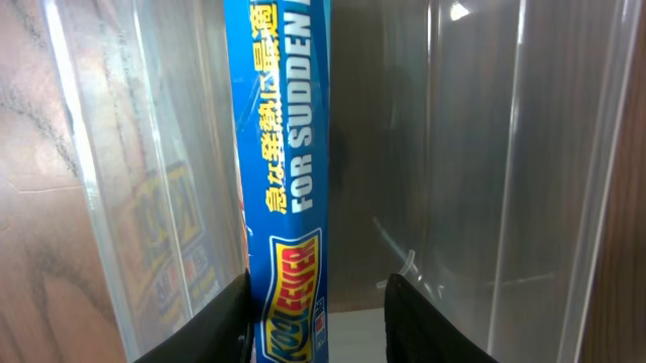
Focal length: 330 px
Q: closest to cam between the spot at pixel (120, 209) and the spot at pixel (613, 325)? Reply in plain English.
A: Of the spot at pixel (613, 325) and the spot at pixel (120, 209), the one nearer the lens is the spot at pixel (120, 209).
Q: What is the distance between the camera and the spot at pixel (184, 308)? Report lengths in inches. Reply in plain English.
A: The estimated depth of the spot at pixel (184, 308) from the camera is 8 inches.
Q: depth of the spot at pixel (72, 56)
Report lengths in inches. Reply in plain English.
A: From where the picture was taken, the spot at pixel (72, 56) is about 6 inches away.
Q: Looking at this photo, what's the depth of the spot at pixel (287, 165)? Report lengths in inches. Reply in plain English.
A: Relative to the camera, the spot at pixel (287, 165) sits at a depth of 3 inches.
